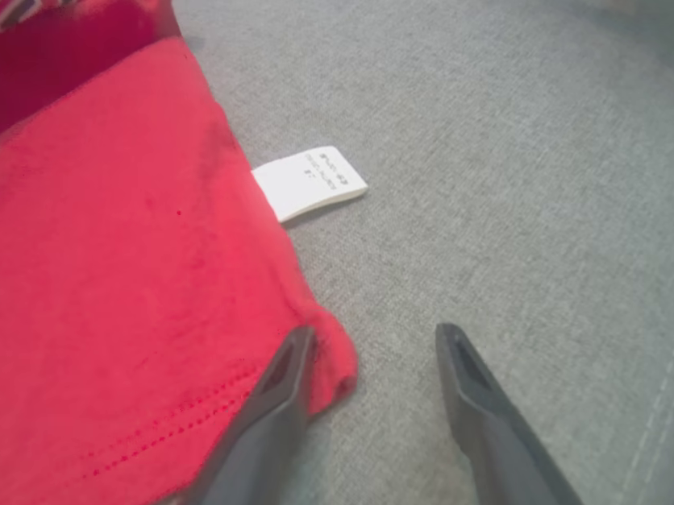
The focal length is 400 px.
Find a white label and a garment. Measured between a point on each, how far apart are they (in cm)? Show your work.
White label: at (309, 180), depth ≈ 13.2 cm
Garment: at (90, 299), depth ≈ 11.3 cm
Gap in the image plane ≈ 7.1 cm
Depth gap = 13.2 − 11.3 = 1.9 cm
Straight-line distance = √(gap in the image plane² + depth gap²) = √(7.1² + 1.9²) = 7.3 cm
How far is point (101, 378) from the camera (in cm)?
10.3
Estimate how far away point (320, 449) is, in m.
0.094
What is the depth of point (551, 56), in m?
0.174
